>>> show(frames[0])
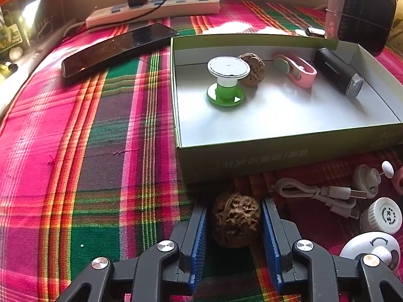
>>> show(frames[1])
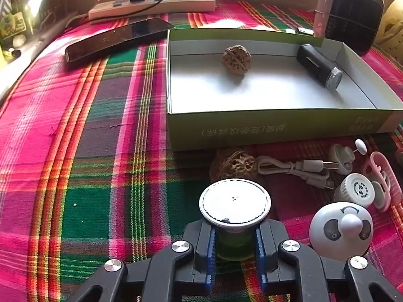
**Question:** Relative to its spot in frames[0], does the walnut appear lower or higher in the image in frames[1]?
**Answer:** higher

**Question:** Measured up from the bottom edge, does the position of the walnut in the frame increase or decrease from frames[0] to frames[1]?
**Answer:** increase

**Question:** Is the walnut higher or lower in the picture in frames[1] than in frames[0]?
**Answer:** higher

